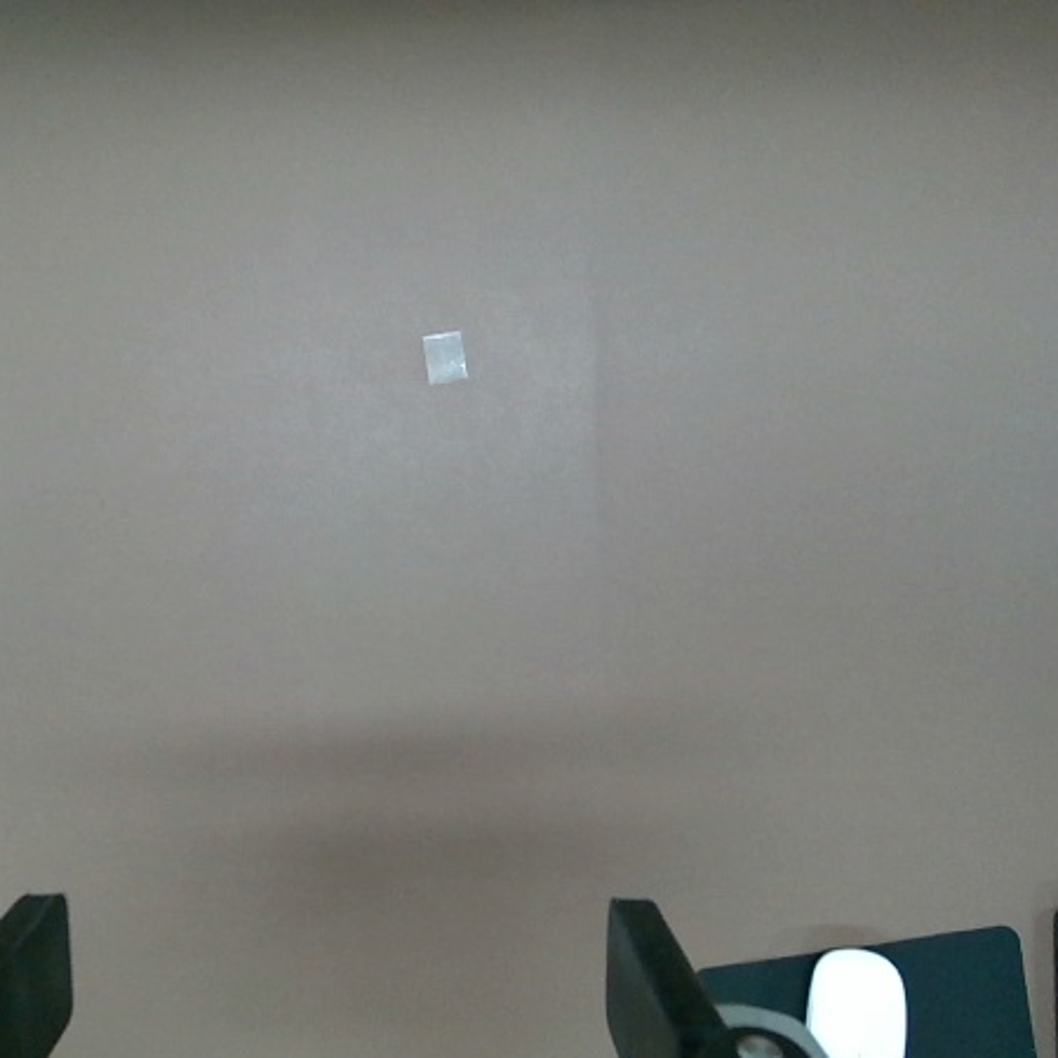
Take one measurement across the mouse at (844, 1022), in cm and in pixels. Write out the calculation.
Physical size ≈ 6.1 cm
Opposite edges: (807, 1022), (906, 1022)
Size in pixels = 906 − 807 = 99 px
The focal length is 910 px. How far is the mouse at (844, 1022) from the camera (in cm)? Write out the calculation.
Distance from the camera = focal length × physical size / size in pixels = 910 × 6.1 / 99 = 56.1 cm
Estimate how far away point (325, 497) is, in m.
0.573
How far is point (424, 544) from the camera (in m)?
0.571
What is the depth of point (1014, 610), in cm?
55.7
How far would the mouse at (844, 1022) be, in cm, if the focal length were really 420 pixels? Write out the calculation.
Distance from the camera = focal length × physical size / size in pixels = 420 × 6.1 / 99 = 25.9 cm
